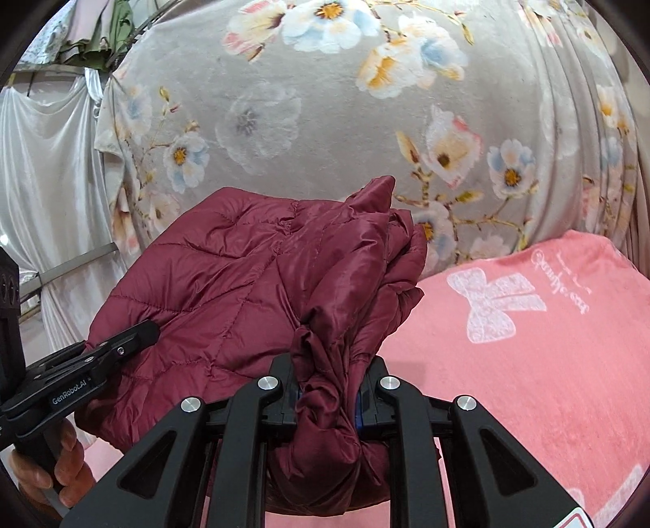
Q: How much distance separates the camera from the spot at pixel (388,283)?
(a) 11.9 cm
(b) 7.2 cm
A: a
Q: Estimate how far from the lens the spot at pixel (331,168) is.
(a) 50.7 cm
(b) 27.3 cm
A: a
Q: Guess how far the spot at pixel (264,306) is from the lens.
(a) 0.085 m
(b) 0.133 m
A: b
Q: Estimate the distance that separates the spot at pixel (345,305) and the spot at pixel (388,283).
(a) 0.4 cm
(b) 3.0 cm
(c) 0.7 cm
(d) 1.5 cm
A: b
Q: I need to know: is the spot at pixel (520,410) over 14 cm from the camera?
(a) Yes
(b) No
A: a
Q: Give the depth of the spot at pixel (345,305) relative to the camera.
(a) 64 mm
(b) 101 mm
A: b
